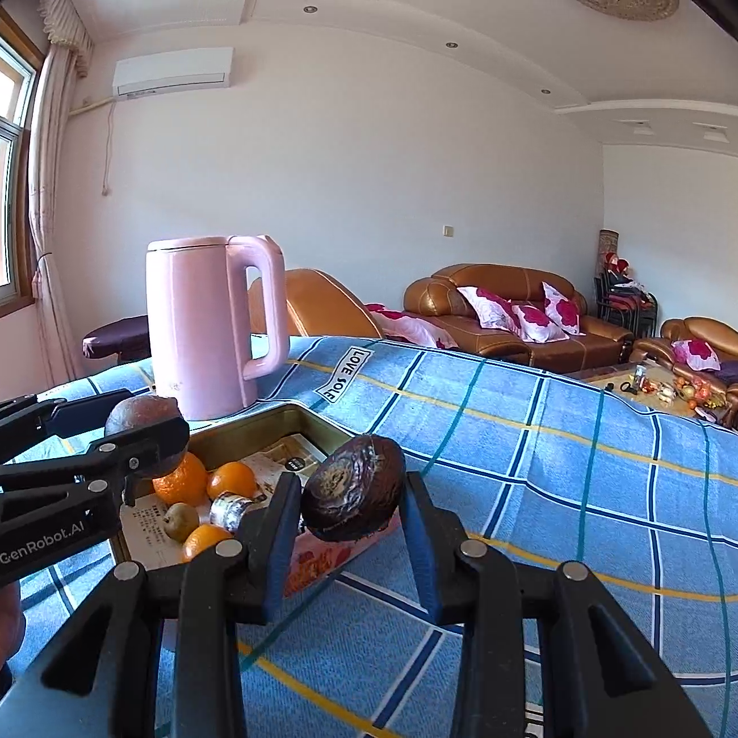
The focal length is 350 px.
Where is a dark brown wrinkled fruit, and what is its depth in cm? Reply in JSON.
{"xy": [350, 498], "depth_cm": 10.5}
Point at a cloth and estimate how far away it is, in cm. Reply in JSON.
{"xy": [486, 416], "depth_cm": 35.4}
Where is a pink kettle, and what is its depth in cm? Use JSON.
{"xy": [199, 321], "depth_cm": 36.0}
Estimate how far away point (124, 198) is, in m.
1.610
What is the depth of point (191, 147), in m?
1.645
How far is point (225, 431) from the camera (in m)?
0.295
